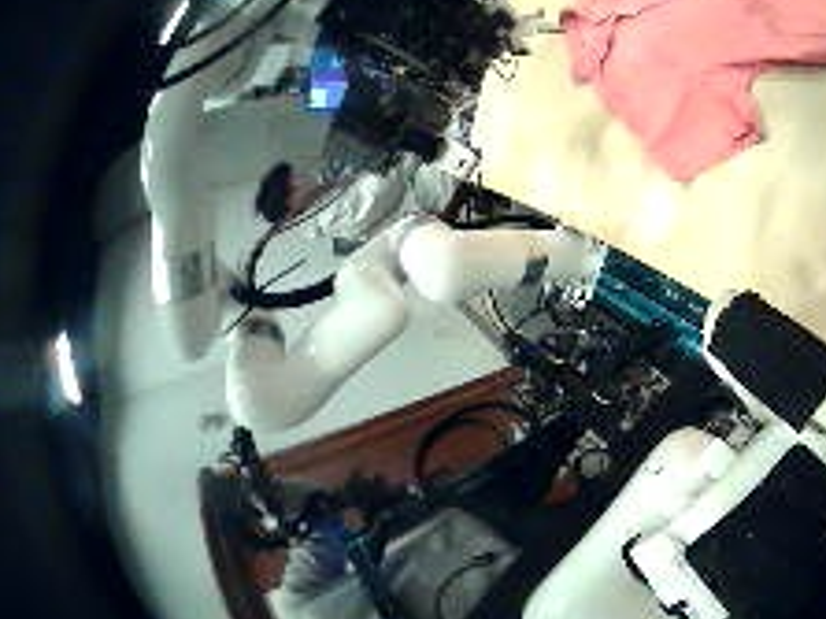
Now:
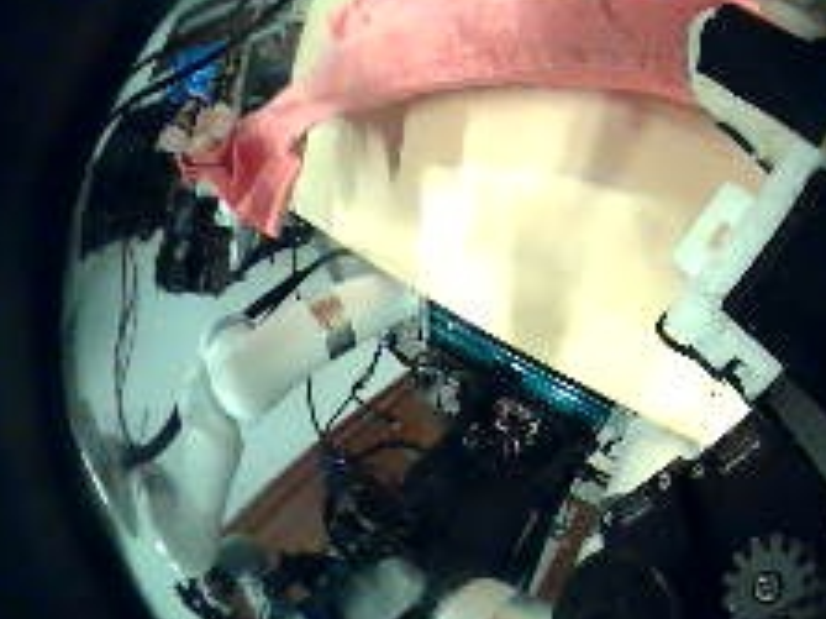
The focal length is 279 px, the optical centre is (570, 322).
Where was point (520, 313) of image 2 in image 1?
[707, 262]
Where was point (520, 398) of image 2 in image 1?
[666, 359]
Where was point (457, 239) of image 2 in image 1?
[665, 204]
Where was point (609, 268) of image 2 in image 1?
[783, 229]
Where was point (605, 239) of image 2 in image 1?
[783, 209]
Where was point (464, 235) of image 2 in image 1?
[672, 201]
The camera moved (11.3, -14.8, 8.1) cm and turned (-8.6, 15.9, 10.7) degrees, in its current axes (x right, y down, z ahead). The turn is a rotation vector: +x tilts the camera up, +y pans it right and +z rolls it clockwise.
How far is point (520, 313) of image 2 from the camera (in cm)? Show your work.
Same point in image 1: (707, 262)
Lens distortion: too large to triangulate
Depth: about 28.4 cm
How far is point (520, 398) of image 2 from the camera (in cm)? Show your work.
Same point in image 1: (666, 359)
Lens distortion: small
Corrected for the turn = (666, 359) rotated by (8.6, -15.9, -10.7) degrees = (586, 306)
Parallax in y = 306 - 398 = -92 px
Pixels from centre = 306 - 322 = -16 px
Depth = (focal length * move down - pixels from centre * move ahead) / parallax = (279 * (-14.8) - (-16) * 8.1) / (-92) = (-4129.2 - (-129.6)) / (-92) = -3999.6 / (-92) = 43.5 cm
